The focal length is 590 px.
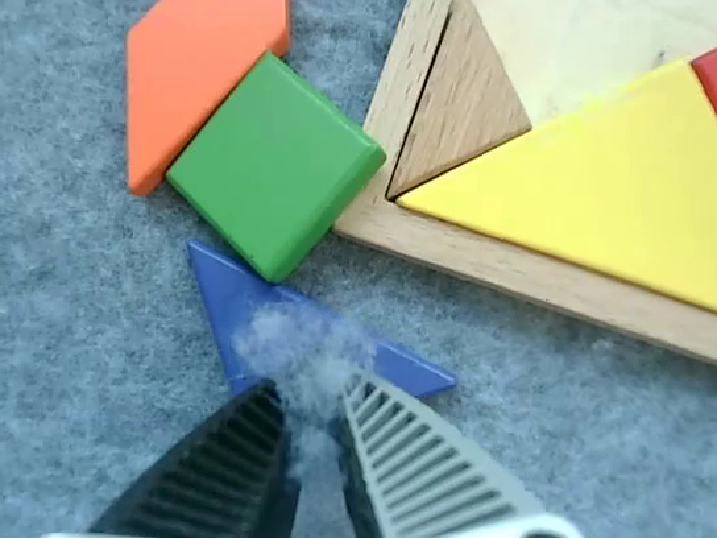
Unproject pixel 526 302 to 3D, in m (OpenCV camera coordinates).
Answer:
(0.037, 0.007, 0.132)

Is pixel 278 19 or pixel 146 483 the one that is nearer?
pixel 146 483

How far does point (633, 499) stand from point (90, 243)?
13.2cm

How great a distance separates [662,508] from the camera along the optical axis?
12.8 centimetres

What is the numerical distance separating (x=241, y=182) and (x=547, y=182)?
64 millimetres

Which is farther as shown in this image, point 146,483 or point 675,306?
point 675,306

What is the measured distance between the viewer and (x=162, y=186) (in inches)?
5.34

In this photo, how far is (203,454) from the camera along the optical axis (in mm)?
95

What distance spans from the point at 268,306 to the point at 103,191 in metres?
0.048

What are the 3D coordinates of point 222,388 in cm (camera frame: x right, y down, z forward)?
(-3.0, 2.7, 13.2)

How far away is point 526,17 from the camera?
135 mm

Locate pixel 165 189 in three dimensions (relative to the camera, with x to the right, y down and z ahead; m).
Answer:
(-0.044, -0.018, 0.136)

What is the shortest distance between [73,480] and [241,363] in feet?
0.157

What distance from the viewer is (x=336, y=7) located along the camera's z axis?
13.7 cm

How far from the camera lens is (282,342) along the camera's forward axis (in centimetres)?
12.0

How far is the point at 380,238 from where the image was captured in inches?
4.94

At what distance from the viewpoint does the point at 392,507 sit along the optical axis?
83mm

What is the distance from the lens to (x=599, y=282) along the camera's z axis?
0.406ft

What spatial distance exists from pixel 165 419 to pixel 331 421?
0.138 ft

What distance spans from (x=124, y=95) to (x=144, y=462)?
0.083m
